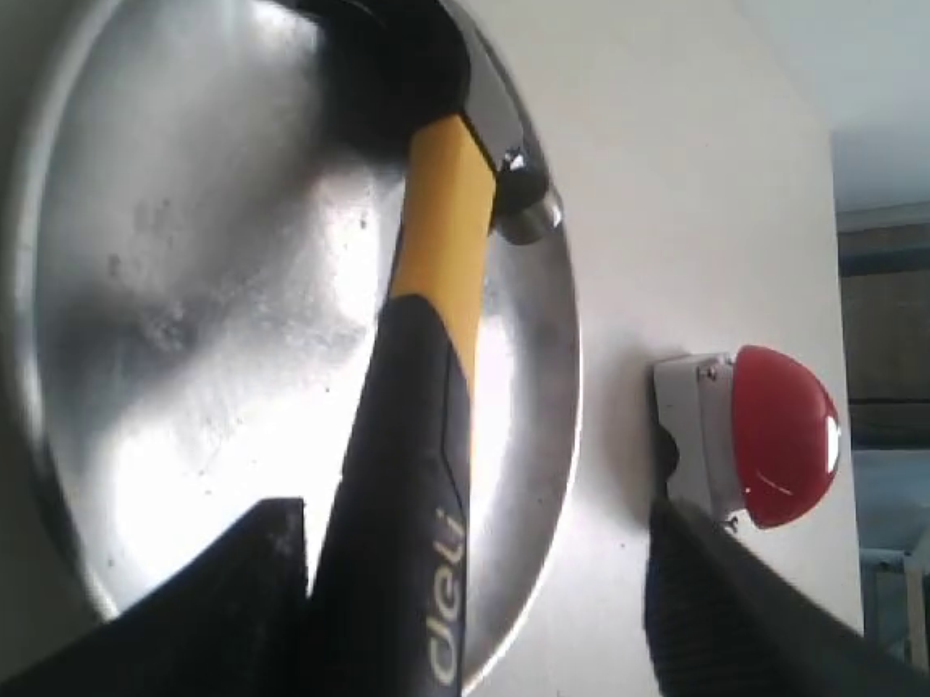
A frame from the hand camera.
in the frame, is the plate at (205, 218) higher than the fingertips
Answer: Yep.
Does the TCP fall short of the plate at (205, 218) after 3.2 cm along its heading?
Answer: yep
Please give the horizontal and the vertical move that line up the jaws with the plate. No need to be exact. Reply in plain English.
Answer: Needs 6 cm left and 4 cm up to point at the plate.
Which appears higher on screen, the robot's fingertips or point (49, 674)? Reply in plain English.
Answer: The robot's fingertips are higher in the picture.
